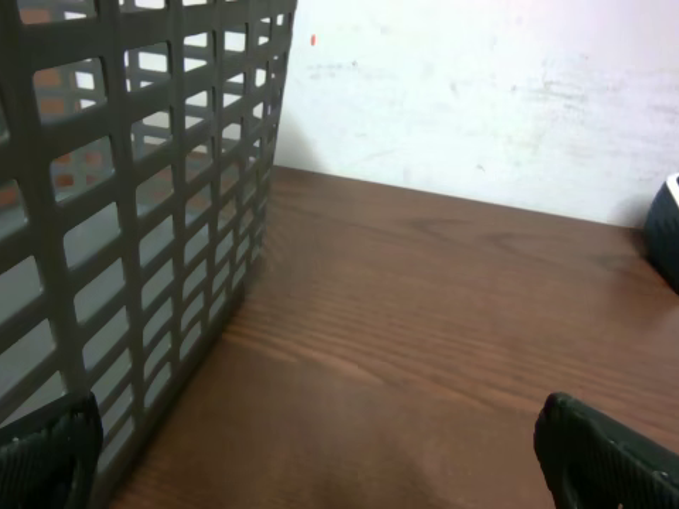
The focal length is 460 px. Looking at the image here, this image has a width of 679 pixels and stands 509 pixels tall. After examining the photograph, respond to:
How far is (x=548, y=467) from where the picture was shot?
9.4cm

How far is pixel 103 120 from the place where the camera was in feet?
0.431

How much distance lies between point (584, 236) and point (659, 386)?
0.753ft

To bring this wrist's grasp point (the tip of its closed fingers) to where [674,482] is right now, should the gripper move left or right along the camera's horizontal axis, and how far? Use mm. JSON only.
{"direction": "right", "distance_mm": 51}

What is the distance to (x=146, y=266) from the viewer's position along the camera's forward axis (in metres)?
0.179

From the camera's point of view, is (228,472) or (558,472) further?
(228,472)

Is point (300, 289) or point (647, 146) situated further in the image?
point (647, 146)

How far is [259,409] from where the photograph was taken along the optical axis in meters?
0.288

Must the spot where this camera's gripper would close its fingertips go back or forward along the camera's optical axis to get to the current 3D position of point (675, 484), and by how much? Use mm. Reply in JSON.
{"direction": "back", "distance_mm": 31}

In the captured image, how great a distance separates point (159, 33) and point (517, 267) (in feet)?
1.335

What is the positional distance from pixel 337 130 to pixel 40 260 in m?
0.504

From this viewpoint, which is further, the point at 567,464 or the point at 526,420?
the point at 526,420

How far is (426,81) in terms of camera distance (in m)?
0.541

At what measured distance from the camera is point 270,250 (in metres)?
0.444

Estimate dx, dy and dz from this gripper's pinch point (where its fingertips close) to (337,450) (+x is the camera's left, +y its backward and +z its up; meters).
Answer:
(-0.004, -0.176, -0.082)

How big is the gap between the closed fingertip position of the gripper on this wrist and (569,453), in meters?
0.049

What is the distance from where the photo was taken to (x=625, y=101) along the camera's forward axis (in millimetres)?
510

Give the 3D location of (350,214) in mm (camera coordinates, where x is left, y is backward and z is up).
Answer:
(-11, -525, 46)

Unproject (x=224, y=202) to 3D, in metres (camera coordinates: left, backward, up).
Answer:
(0.063, -0.245, 0.028)

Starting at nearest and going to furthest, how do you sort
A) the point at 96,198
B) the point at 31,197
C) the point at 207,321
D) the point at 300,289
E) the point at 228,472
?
1. the point at 31,197
2. the point at 96,198
3. the point at 228,472
4. the point at 207,321
5. the point at 300,289

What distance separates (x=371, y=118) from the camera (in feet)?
1.886

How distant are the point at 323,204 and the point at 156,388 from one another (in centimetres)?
34.4

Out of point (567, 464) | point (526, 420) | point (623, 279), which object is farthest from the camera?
point (623, 279)

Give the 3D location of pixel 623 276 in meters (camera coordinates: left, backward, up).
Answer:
(-0.283, -0.472, -0.022)

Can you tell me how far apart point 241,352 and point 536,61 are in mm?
440

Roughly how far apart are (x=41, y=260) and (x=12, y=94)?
4.5cm

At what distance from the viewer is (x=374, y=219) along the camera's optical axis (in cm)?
52.1
